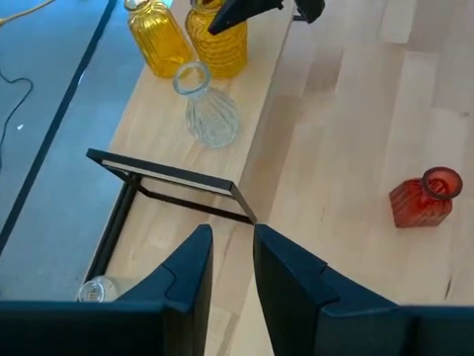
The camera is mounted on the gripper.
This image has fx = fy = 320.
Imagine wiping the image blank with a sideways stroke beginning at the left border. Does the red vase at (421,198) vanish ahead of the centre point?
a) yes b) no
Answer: b)
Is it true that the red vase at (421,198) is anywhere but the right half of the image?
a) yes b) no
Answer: b)
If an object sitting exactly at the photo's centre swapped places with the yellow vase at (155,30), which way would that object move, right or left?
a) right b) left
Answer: b)
